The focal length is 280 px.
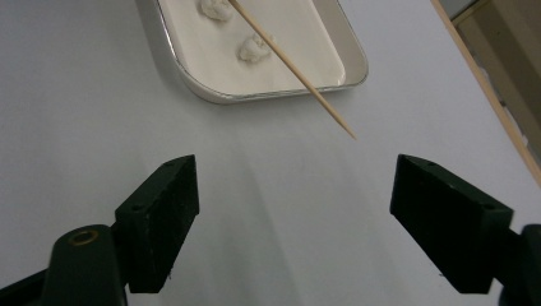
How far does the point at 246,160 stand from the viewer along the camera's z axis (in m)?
0.157

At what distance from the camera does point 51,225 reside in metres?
0.106

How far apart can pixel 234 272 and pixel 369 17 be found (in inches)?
10.78

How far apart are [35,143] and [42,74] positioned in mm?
34

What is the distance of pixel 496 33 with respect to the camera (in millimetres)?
1053

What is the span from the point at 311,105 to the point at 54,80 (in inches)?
5.79

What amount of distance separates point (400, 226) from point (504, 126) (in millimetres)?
256

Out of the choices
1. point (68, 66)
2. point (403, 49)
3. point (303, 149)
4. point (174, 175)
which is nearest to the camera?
point (174, 175)

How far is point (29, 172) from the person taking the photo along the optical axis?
10.9 centimetres

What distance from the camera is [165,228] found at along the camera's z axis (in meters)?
0.067

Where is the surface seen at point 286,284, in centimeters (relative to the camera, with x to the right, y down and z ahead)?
(0.8, 6.7, 14.1)

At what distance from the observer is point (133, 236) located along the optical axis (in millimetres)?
59

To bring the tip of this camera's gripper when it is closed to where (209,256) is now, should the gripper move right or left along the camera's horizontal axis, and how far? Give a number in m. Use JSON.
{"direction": "left", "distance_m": 0.037}

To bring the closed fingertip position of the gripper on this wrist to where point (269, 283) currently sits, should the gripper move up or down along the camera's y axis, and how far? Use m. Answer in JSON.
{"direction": "down", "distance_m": 0.058}

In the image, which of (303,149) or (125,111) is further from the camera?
(303,149)

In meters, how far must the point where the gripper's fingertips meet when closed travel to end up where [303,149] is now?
0.067

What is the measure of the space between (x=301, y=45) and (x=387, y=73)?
97 millimetres

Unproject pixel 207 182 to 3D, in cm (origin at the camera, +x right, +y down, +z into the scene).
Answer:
(-3.2, 1.5, 14.1)

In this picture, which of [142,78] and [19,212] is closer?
[19,212]

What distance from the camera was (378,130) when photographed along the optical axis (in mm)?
221

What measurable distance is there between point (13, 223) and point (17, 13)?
99mm

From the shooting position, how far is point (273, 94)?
158 mm

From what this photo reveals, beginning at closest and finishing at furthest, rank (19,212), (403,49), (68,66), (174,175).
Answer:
(174,175) < (19,212) < (68,66) < (403,49)

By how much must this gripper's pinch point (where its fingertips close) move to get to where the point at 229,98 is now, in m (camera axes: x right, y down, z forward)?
(-0.030, -0.035, 0.032)

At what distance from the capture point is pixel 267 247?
0.469ft

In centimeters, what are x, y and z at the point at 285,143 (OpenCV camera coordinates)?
(0.9, -0.6, 17.4)
